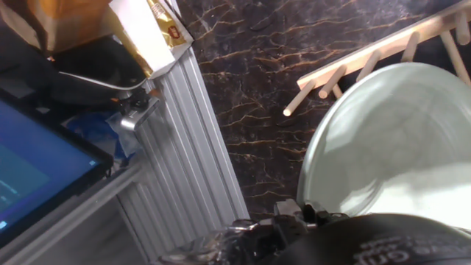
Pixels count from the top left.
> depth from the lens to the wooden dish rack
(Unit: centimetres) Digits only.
32.5
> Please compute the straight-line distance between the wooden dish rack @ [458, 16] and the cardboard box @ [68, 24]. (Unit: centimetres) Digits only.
48.9
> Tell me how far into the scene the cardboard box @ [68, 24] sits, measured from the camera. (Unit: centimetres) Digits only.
48.2
